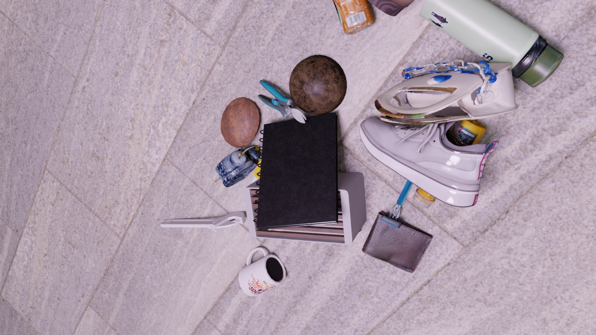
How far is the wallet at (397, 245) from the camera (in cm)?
90.4
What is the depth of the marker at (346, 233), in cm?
96.4
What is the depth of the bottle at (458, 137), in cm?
80.3
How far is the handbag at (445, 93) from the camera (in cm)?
69.3
